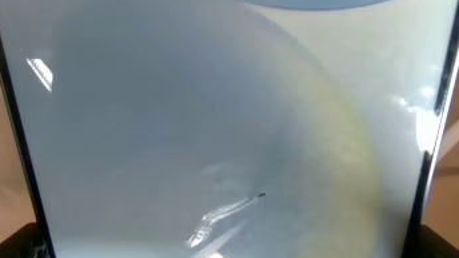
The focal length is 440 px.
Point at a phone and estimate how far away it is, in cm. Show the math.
Pixel: (226, 96)
Edges: (6, 96), (450, 96)
Span in pixels = 450 − 6 = 444 px
True span ≈ 7.6 cm
Depth = focal length × true span ÷ span in pixels = 440 × 7.6 ÷ 444 = 7.5 cm
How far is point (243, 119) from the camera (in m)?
0.07
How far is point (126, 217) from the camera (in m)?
0.09
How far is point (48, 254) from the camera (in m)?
0.09
